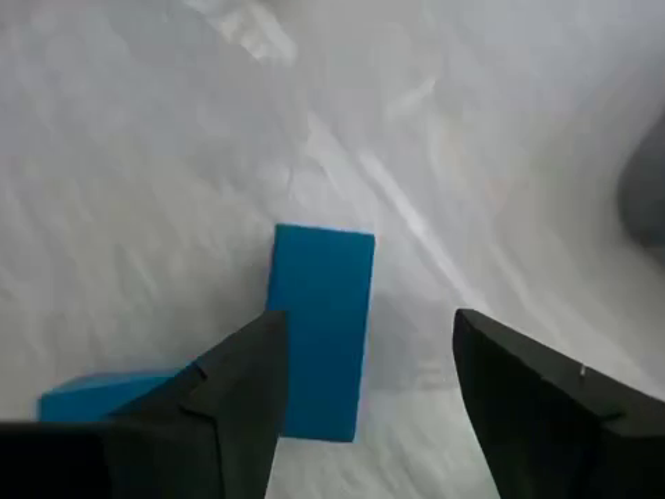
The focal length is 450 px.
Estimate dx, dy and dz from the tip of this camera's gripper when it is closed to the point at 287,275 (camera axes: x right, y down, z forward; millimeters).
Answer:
(-23, -11, 21)

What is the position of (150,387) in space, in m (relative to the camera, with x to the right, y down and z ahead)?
(-0.056, 0.042, 0.136)

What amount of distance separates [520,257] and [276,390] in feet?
0.380

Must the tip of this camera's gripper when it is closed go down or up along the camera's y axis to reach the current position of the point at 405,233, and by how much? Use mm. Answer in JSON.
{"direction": "up", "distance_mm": 25}

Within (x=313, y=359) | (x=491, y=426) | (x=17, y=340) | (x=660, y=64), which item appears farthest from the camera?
(x=660, y=64)

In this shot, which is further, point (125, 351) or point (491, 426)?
point (125, 351)

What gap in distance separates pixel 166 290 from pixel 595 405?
137 mm

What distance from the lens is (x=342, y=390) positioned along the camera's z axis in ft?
0.427

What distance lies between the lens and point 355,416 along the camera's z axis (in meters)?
0.131

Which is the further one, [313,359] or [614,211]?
[614,211]

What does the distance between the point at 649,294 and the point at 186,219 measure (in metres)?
0.176

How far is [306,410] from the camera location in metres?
0.129

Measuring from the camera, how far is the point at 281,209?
163 mm

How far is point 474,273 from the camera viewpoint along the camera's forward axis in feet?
0.547

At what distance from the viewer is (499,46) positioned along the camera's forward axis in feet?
0.563

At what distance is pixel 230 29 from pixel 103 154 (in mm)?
65

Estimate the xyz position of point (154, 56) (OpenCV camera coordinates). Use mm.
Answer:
(-65, -71, 163)

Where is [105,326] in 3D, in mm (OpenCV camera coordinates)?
(-80, 27, 157)

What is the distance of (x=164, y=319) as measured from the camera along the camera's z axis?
15.9cm

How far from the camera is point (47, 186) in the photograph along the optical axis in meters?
0.158

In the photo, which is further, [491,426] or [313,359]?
[313,359]

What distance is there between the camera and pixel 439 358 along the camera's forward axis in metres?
0.165

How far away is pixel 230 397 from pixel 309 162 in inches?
4.44

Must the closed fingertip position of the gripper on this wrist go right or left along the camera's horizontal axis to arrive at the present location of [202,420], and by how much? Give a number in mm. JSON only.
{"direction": "left", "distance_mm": 26}

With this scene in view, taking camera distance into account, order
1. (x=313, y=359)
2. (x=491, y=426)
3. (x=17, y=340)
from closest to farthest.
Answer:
(x=491, y=426) < (x=313, y=359) < (x=17, y=340)

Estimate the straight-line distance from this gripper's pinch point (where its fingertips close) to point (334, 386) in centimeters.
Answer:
3.1

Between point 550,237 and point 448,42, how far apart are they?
84 mm
